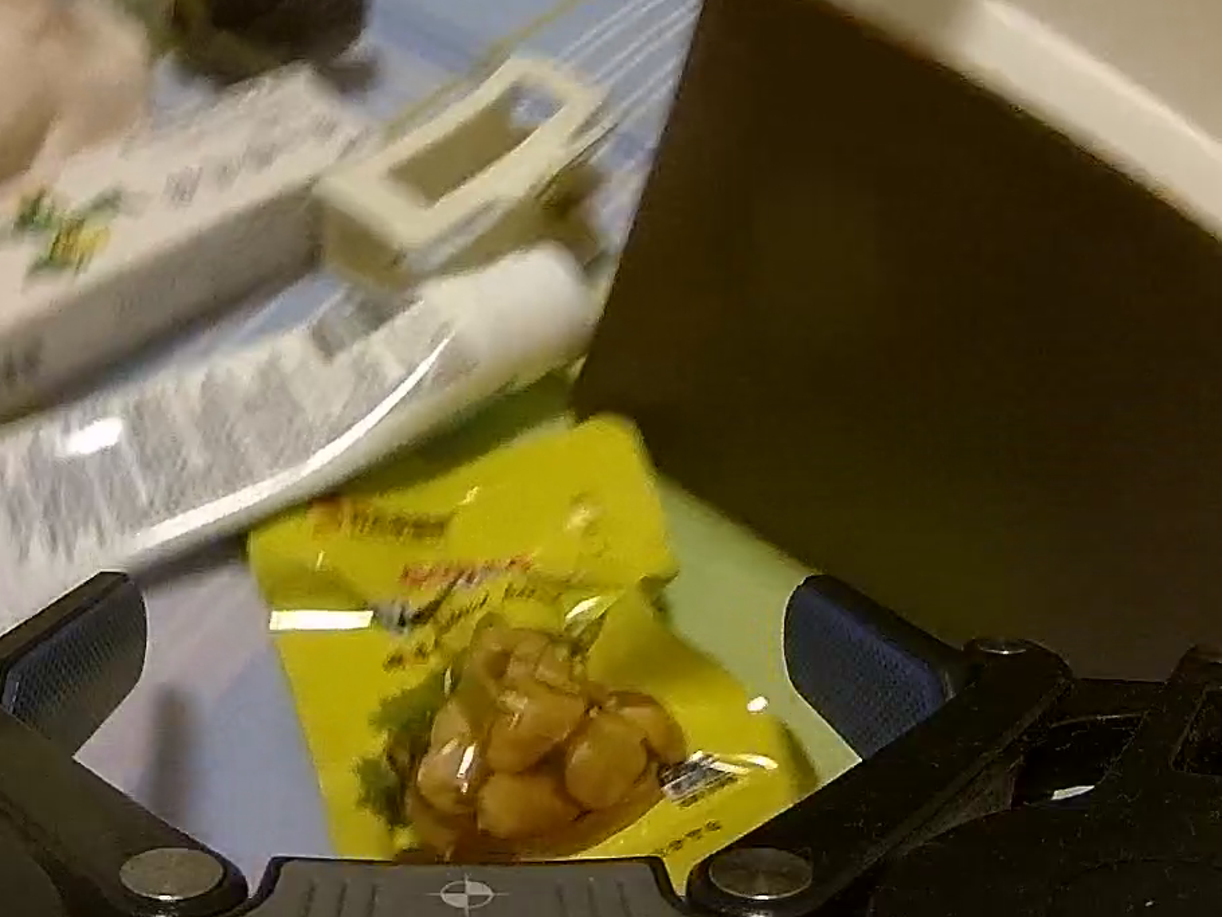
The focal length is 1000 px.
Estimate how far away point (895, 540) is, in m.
0.182
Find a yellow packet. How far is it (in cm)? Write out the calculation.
Position in the image: (493, 684)
Opposite edges: (311, 750), (681, 640)
Span in the image = sqrt((681 - 311)^2 + (750 - 640)^2) = 386 px
True span ≈ 6.5 cm
Distance from the camera = focal length * true span / span in the image = 1000 * 6.5 / 386 = 16.8 cm
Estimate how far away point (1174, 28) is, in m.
0.350
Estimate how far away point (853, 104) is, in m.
0.135
